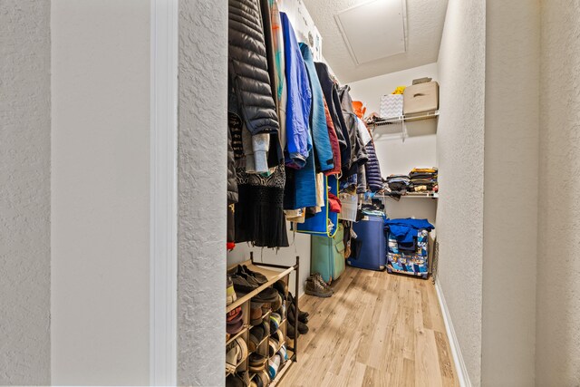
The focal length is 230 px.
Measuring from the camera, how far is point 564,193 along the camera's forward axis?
2.23 feet

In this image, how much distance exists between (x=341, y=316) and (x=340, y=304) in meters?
0.20

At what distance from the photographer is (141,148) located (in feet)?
1.12

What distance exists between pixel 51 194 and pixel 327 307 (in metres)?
1.93

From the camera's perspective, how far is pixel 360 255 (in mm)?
2873

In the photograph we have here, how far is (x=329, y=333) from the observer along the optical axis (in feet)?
5.18

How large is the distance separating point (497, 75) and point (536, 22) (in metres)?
0.19

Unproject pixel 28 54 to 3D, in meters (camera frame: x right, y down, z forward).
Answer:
(-0.52, -0.28, 0.46)

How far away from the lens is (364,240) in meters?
2.84

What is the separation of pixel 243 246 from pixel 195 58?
1.16m

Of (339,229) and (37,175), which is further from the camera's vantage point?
(339,229)

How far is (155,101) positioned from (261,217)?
567 millimetres

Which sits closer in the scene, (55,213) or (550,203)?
(55,213)

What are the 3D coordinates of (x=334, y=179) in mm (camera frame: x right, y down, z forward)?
(286, -87, 1465)

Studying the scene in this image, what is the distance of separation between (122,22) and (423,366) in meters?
1.85

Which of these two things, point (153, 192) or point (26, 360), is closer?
point (153, 192)

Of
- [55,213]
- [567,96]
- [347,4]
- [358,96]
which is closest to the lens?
[55,213]

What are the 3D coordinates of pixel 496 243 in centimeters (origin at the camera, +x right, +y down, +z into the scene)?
(78, 19, 87)

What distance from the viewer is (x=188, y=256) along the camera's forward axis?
34 centimetres

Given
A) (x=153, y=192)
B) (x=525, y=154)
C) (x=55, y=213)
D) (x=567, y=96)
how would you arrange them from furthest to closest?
(x=525, y=154), (x=567, y=96), (x=55, y=213), (x=153, y=192)

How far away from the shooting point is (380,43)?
2385 millimetres

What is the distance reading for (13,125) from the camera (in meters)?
0.45

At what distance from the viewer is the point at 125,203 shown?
14.0 inches
